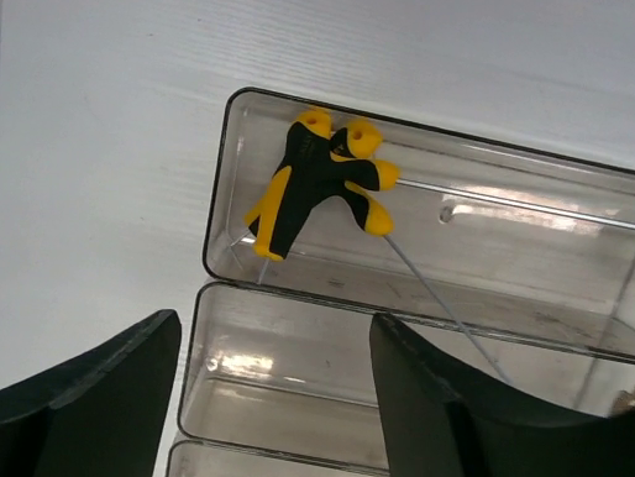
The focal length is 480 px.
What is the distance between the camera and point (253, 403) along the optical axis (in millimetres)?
276

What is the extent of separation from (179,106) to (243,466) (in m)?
0.211

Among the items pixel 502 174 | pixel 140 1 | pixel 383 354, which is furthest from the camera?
pixel 502 174

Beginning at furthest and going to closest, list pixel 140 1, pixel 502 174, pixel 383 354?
pixel 502 174, pixel 140 1, pixel 383 354

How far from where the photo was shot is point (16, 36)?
227 mm

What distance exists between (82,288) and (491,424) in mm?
246

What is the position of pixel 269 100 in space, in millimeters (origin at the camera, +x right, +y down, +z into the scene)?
(-23, -67, 238)

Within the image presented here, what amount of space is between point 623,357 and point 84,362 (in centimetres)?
22.4

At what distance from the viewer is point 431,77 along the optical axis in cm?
24.0

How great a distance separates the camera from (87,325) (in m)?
0.261

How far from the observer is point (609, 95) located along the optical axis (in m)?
0.245

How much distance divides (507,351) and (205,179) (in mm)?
190

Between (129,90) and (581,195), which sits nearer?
(129,90)

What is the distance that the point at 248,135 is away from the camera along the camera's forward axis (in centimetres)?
24.1

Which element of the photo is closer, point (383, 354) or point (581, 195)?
point (383, 354)

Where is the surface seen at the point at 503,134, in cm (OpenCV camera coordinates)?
(9.2, -5.1, 24.7)

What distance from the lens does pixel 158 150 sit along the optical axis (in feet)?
0.792

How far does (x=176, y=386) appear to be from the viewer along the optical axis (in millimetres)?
271

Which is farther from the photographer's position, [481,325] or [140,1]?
[481,325]

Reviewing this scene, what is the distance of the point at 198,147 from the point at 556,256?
0.644ft

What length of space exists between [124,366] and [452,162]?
0.196 metres

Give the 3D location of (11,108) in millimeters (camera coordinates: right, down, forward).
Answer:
(-152, -65, 234)

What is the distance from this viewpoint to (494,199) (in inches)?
10.03
